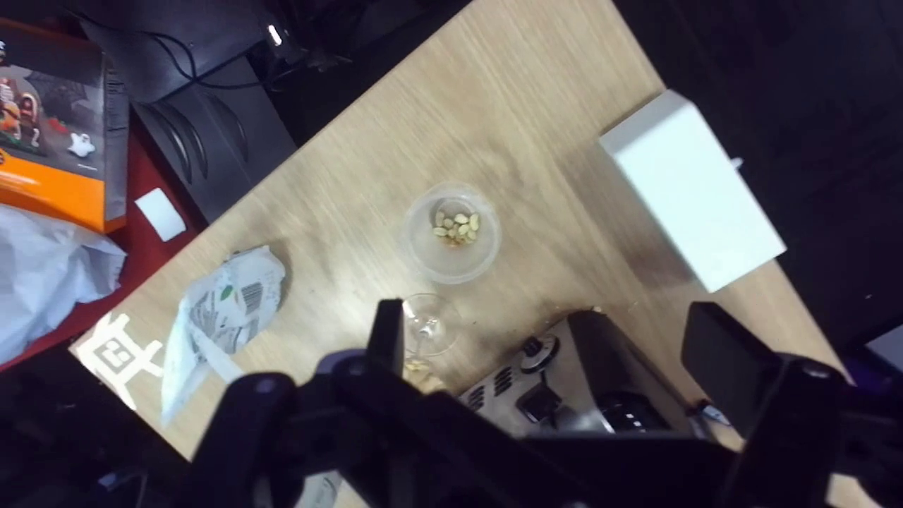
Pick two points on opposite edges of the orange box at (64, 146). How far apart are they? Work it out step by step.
Real size ≈ 24.2 cm
Endpoints: (64, 35), (64, 219)
Apparent size = 219 - 35 = 184 px
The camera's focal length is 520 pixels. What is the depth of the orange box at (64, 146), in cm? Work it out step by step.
Distance = focal length * real size / apparent size = 520 * 24.2 / 184 = 68.4 cm
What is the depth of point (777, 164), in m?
1.236
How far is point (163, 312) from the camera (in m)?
0.612
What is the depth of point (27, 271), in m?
0.674
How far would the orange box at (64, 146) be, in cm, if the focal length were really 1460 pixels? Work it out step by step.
Distance = focal length * real size / apparent size = 1460 * 24.2 / 184 = 192.0 cm
